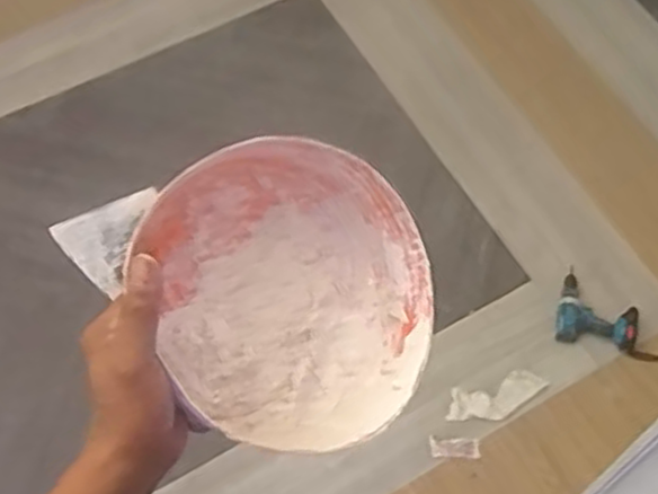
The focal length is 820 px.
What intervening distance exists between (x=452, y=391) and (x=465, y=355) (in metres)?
0.10

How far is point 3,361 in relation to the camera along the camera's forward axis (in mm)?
2162

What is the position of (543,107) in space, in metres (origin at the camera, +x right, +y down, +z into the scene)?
(0.634, -0.410, 2.418)

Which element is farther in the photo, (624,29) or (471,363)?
(624,29)

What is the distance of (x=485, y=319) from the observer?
214.9 centimetres

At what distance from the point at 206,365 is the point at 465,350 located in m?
1.65

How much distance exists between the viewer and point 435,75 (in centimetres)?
248.8

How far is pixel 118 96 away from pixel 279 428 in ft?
6.84

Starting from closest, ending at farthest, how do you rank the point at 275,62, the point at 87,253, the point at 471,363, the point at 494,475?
the point at 87,253
the point at 494,475
the point at 471,363
the point at 275,62

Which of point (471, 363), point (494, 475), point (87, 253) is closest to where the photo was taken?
point (87, 253)

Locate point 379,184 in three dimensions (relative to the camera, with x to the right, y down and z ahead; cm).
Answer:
(3.6, -4.4, 58.2)

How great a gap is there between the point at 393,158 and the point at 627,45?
864 millimetres

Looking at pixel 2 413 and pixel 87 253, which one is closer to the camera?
pixel 87 253

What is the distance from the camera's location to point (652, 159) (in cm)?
234.7

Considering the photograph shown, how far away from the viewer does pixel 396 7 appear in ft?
8.49

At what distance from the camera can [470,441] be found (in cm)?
197.8

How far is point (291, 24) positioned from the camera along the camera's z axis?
2.59 metres

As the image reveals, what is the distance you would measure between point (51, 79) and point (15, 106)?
5.18 inches

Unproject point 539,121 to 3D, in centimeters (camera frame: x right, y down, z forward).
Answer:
(61.3, -36.5, 238.7)

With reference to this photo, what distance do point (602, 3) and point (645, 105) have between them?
1.359 feet

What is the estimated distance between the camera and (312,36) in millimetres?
2573

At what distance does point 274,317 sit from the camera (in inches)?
23.03

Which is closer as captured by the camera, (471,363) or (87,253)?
(87,253)
